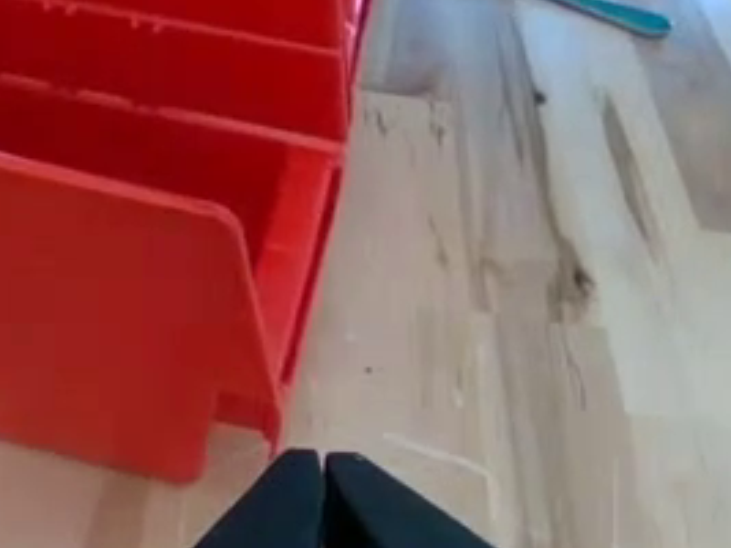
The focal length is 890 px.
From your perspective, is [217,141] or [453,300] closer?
[217,141]

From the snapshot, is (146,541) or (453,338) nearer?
(146,541)

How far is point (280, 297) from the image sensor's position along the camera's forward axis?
0.206m

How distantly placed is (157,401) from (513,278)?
0.148 meters

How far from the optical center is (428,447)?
0.245 meters

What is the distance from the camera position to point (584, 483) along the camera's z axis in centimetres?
24.8

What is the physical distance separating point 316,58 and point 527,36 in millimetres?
208

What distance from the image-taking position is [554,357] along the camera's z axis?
0.914 ft

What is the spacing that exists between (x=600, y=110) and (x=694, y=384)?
0.142 meters

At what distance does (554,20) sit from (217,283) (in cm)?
32.1

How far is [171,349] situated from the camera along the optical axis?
173 millimetres

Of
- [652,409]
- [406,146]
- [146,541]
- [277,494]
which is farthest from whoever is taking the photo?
[406,146]

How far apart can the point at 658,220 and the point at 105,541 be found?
0.228 metres

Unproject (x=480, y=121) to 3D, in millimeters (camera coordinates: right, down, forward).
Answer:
(43, -59, 362)

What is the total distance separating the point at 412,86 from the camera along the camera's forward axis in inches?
14.67

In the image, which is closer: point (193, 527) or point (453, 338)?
point (193, 527)

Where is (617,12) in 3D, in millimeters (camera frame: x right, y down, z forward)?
(114, -121, 444)

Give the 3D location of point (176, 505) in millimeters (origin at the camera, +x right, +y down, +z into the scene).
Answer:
(-48, 58, 216)

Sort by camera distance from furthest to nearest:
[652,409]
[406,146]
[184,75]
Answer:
[406,146] → [652,409] → [184,75]

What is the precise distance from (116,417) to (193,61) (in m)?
0.097

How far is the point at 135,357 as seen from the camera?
0.178m

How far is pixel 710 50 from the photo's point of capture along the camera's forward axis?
435 mm

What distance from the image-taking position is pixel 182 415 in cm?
19.2
